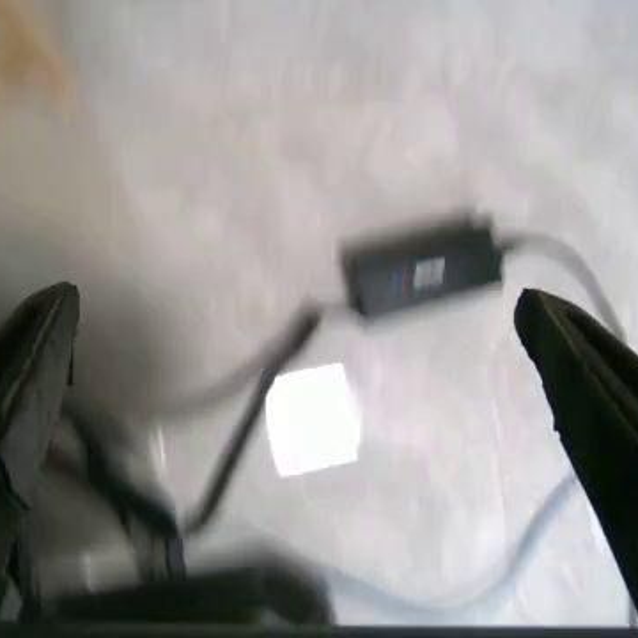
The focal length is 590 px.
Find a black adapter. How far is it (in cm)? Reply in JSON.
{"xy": [427, 264], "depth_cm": 75.2}
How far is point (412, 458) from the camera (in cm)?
82.9
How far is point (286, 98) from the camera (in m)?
0.776
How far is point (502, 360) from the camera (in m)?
0.814
